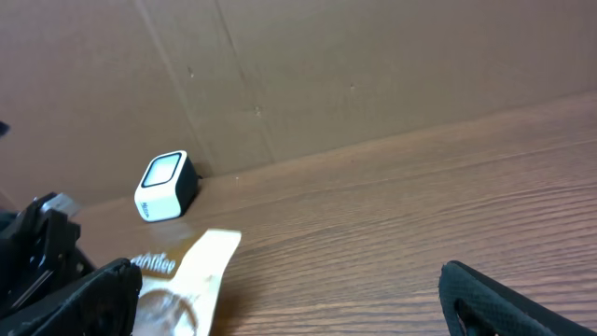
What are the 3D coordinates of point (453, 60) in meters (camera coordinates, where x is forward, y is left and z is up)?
(0.531, -0.279, 0.188)

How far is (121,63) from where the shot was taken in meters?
0.599

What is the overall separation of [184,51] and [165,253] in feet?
1.360

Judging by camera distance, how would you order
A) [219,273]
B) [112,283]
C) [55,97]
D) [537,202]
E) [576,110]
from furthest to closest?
[55,97] > [576,110] > [537,202] > [219,273] > [112,283]

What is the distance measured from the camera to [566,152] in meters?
0.403

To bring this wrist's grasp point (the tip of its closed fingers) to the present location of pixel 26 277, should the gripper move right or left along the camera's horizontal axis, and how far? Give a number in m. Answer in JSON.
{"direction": "left", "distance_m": 0.187}

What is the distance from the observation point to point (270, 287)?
0.345 meters

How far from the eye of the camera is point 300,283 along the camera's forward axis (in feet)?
1.109

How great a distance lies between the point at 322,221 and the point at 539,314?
14.46 inches

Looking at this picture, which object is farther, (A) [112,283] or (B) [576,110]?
(B) [576,110]

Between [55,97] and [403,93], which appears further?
[55,97]

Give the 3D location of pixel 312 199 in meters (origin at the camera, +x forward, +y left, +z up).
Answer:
(0.488, -0.026, -0.052)

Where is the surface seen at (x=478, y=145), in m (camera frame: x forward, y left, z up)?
(0.484, -0.295, 0.035)

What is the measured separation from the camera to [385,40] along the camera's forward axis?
20.82 inches

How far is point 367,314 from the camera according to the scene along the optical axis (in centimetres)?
28.1

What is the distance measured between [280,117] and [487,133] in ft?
1.226

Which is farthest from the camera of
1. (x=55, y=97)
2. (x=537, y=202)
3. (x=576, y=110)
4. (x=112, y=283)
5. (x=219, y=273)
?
(x=55, y=97)

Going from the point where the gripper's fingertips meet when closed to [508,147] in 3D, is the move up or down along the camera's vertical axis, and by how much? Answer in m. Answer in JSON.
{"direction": "up", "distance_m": 0.065}

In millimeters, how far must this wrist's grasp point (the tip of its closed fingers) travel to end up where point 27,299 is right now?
215

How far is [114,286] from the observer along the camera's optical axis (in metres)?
0.083

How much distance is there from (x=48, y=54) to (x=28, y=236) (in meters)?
0.556

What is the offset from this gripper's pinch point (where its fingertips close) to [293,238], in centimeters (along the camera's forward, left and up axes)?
(31.6, 0.3, -6.2)

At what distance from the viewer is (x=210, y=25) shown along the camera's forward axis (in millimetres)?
548

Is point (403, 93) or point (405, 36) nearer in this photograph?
point (405, 36)

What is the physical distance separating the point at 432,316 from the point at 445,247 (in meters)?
0.086

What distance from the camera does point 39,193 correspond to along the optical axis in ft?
2.586

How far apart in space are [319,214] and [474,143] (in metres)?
0.283
